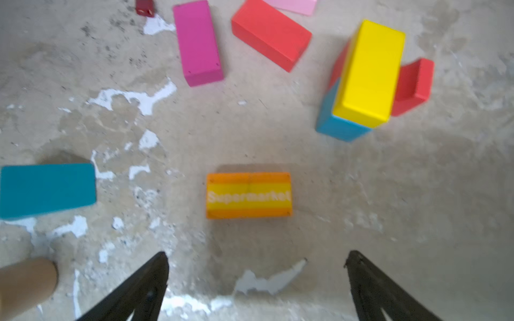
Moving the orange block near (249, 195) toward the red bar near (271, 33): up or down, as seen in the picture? up
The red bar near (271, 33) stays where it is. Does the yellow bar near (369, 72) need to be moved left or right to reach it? left
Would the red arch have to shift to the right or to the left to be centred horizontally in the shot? left
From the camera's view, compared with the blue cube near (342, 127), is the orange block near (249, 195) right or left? left
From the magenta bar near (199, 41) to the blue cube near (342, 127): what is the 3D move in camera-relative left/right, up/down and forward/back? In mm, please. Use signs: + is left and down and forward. (-104, 64, -13)
